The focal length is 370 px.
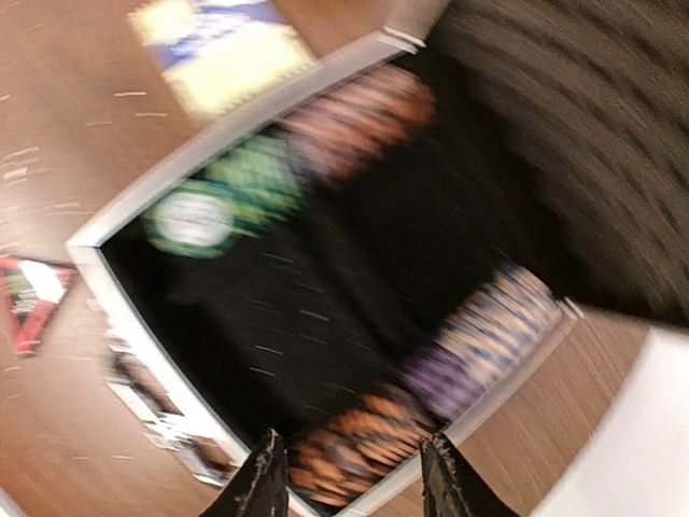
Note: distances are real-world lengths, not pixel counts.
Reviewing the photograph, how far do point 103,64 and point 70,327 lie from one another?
0.530 ft

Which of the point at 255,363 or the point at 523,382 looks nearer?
the point at 255,363

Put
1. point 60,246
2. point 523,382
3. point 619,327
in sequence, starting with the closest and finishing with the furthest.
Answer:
1. point 60,246
2. point 523,382
3. point 619,327

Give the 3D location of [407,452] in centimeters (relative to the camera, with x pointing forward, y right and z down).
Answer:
(17.4, 3.1, 10.5)

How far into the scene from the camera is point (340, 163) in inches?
7.20

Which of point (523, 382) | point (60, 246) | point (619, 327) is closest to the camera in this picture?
point (60, 246)

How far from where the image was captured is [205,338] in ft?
0.574

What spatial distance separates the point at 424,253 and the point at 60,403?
0.793ft

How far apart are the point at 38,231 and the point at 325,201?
17.5cm

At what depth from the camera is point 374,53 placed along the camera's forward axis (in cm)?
18.5

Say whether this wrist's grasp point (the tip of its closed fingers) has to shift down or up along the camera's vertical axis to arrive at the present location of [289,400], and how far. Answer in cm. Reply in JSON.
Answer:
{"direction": "down", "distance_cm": 2.4}

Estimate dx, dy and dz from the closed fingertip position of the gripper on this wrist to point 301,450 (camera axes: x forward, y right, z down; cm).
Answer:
(8.3, -2.7, 4.9)

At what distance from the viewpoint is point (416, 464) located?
0.577 feet

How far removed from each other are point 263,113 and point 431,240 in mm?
118

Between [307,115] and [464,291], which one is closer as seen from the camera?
[307,115]

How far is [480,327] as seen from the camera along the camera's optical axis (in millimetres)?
193

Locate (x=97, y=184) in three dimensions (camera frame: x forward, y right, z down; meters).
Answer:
(0.171, -0.144, -0.041)

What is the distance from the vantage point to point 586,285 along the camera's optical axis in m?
0.196

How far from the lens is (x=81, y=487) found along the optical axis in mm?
159

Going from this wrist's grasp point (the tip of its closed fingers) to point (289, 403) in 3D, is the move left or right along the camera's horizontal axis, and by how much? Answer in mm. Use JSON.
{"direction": "left", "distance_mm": 35}

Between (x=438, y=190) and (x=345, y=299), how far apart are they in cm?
8.4

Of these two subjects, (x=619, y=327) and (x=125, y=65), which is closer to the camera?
(x=125, y=65)

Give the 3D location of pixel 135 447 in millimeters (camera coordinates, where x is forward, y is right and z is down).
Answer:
(172, -128, 114)

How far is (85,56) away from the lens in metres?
0.167

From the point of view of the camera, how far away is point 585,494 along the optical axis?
0.246 metres

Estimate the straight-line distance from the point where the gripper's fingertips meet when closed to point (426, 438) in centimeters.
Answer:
10.0

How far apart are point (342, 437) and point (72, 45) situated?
0.295 meters
